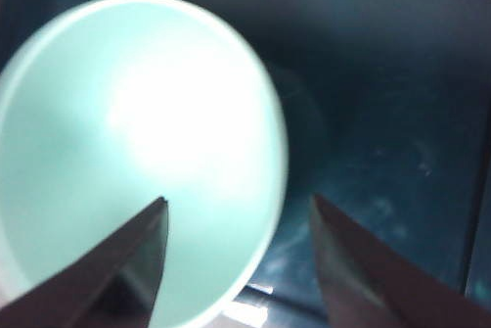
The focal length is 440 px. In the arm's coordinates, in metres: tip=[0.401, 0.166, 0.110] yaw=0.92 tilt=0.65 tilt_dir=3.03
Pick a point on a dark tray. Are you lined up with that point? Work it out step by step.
Dark tray: pixel (425, 95)
Going straight down, the gripper lands at: (265, 206)
Offset right in the picture ≈ 0.052 m
Offset up in the picture ≈ 0.044 m
Picture right, in the arm's axes = (cos(yaw), sin(yaw)) = (cos(0.92), sin(0.92)) = (0.606, 0.796)
Picture up, in the arm's axes = (-sin(yaw), cos(yaw)) = (-0.796, 0.606)
Move = offset right × picture right + offset up × picture up = 0.052 × (0.606, 0.796) + 0.044 × (-0.796, 0.606) = (-0.004, 0.068) m
New position = tip + move = (0.401, 0.166) + (-0.004, 0.068) = (0.397, 0.234) m
Length of the move = √((-0.004)² + 0.068²) = 0.068 m
Lined up (within 0.02 m)? 0.068 ≥ 0.02, so no
